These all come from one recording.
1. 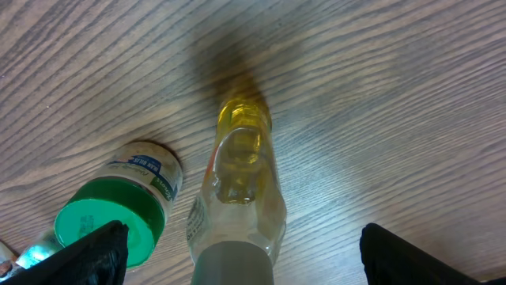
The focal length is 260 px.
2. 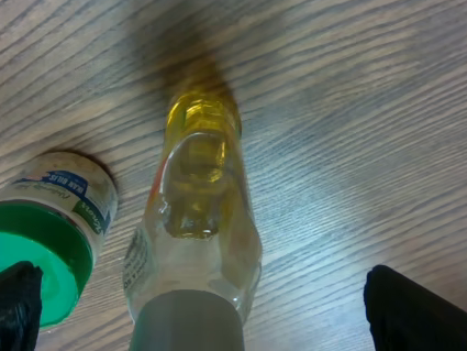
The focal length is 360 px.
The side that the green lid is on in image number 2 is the left.
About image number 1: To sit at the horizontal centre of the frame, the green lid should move right.
